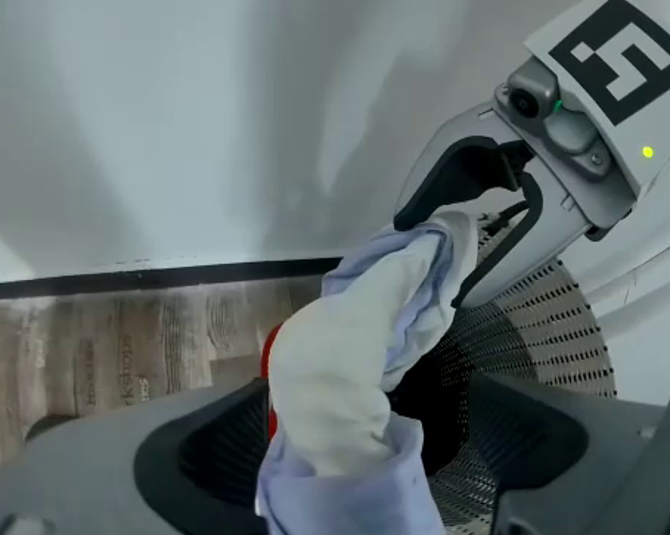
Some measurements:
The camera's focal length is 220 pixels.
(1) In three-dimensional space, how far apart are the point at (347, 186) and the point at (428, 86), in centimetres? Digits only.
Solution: 18.4
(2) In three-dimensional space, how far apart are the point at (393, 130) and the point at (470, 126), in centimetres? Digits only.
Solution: 17.9
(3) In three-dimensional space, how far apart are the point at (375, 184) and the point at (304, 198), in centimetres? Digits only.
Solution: 11.6
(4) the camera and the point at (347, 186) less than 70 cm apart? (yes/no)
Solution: Yes.
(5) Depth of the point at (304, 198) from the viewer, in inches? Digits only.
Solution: 13.4
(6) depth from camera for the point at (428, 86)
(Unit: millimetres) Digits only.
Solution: 219
